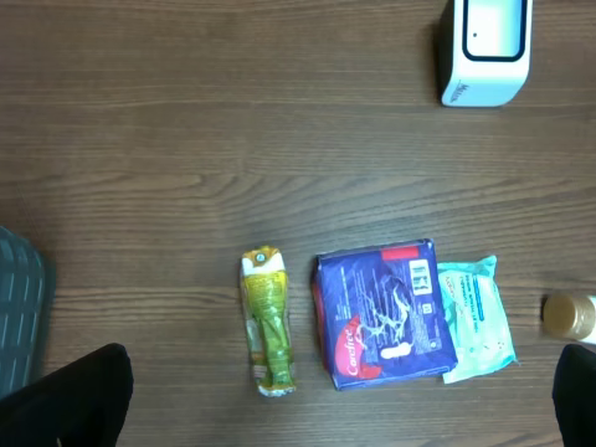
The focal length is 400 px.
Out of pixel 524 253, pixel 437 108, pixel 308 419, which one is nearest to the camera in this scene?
pixel 308 419

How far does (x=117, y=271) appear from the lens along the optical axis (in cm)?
44.0

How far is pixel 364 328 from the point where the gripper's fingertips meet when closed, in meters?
0.288

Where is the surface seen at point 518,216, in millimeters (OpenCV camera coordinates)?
(260, -8, 452)

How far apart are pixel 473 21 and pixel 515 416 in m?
0.429

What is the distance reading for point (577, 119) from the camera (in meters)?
0.477

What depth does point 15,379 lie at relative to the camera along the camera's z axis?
378mm

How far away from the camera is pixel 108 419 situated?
92mm

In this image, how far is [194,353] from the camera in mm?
423

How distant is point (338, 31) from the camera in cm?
49.7

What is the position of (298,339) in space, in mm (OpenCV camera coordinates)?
(2, 122, 426)

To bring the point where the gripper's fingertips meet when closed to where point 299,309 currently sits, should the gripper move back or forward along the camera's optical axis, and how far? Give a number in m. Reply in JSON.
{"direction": "forward", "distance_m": 0.337}

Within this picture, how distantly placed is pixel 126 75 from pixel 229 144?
146 mm

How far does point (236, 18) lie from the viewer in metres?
0.499

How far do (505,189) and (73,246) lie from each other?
1.595ft

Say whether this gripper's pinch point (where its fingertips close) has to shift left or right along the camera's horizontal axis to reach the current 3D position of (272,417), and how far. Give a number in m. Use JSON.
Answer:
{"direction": "left", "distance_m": 0.033}

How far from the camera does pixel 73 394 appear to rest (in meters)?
0.081

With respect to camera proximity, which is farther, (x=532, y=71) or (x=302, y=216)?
(x=532, y=71)

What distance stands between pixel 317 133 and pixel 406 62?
148 millimetres

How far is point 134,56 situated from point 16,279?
0.276 metres

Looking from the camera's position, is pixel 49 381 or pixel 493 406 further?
pixel 493 406

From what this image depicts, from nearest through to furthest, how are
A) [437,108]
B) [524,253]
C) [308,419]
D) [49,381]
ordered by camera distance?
[49,381]
[308,419]
[524,253]
[437,108]

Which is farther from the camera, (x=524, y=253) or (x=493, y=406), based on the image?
(x=524, y=253)

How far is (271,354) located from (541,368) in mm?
300

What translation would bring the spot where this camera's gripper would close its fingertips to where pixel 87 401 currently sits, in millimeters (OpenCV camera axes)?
(-50, 2, -10)

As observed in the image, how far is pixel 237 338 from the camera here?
42.6 cm

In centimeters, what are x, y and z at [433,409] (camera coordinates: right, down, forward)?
(14.4, 19.6, 41.1)
